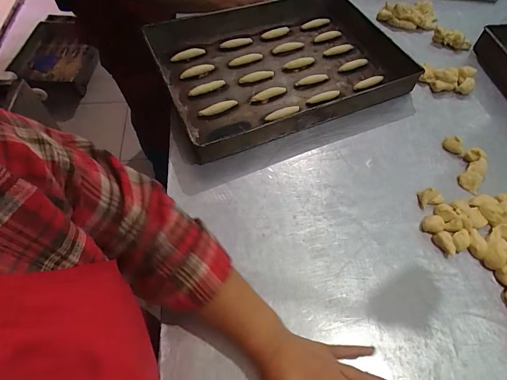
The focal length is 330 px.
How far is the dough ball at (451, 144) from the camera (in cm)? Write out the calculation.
Edges: (441, 146), (462, 146)
Real size ≈ 4.0 cm
Apparent size = 462 - 441 = 21 px
Depth = focal length × real size / apparent size = 330 × 4.0 / 21 = 62.9 cm
